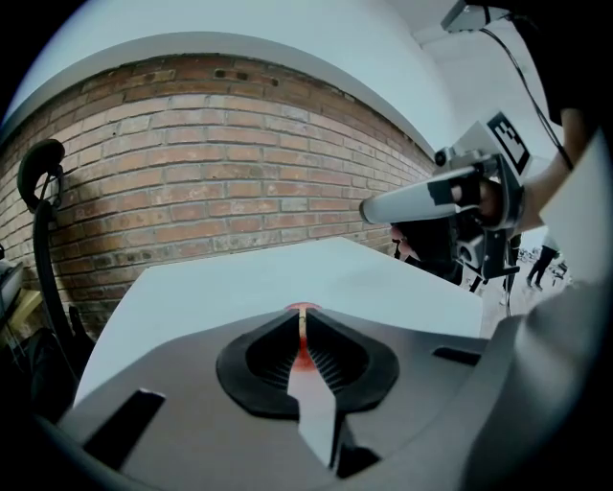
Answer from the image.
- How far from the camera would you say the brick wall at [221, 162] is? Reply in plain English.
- The image puts the brick wall at [221, 162] at a depth of 362 millimetres.
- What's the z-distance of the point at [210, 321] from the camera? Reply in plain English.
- In this image, the depth of the point at [210, 321] is roughly 206 millimetres.
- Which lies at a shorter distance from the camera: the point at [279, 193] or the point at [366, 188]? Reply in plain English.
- The nearer to the camera, of the point at [279, 193] and the point at [366, 188], is the point at [279, 193].
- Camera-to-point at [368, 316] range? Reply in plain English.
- The distance from the camera to the point at [368, 316] is 234 millimetres.
